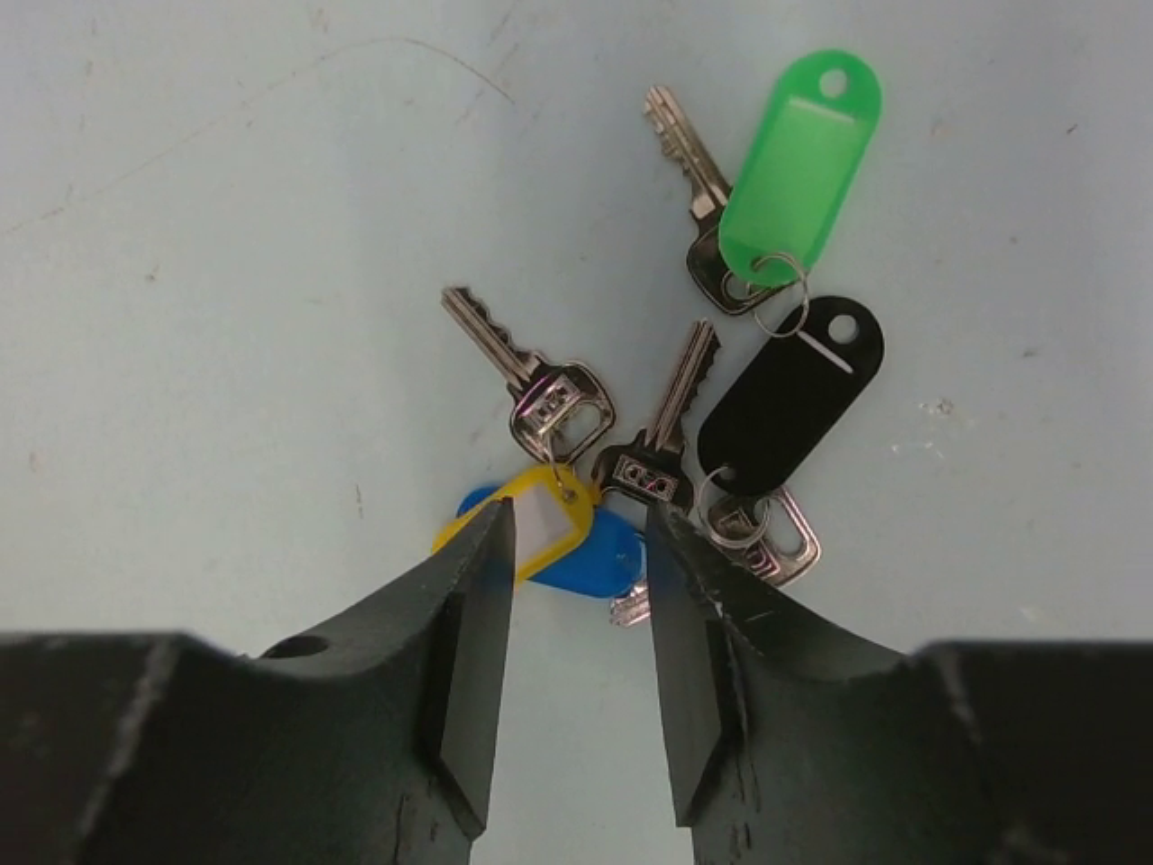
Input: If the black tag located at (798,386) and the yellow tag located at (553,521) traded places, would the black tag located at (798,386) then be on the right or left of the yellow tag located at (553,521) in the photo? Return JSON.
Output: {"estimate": "left"}
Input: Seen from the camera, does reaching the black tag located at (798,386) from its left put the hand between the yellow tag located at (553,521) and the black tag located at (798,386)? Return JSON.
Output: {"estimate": "yes"}
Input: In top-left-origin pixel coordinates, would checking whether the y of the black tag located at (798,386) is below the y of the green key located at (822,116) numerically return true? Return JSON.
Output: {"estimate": "no"}
